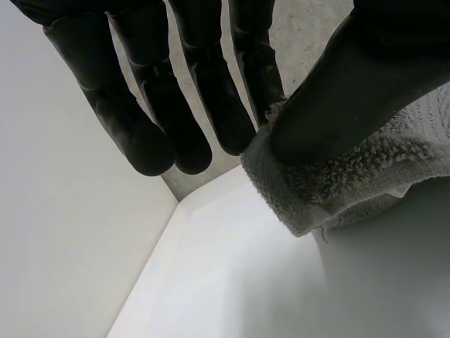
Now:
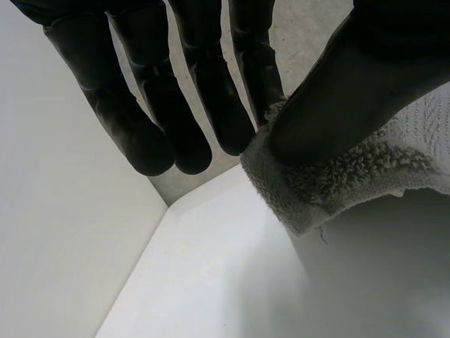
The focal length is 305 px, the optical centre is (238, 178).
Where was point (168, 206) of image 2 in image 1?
[178, 201]
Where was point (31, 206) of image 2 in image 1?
[41, 201]
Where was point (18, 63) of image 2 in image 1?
[28, 54]
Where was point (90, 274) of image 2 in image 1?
[101, 272]
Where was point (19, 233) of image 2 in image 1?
[29, 230]
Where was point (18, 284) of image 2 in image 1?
[28, 283]
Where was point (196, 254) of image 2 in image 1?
[209, 253]
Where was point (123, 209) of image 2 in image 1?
[133, 205]
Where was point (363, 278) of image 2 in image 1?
[397, 289]
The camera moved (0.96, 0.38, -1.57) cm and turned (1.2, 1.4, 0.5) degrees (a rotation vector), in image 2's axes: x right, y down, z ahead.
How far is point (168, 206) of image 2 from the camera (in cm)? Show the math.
In image 1: (178, 201)
Lens distortion: small
Without the rotation = (178, 201) rotated by (-1.2, -1.4, -0.5) degrees = (170, 208)
Shift in x = 170 - 168 = 2 px, too small to triangulate
Depth: about 71.4 cm
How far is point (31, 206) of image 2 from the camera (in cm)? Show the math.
In image 1: (41, 201)
Lens distortion: small
Without the rotation = (41, 201) rotated by (-1.2, -1.4, -0.5) degrees = (30, 210)
Shift in y = 210 - 206 = 4 px, too small to triangulate
Depth: about 35.6 cm
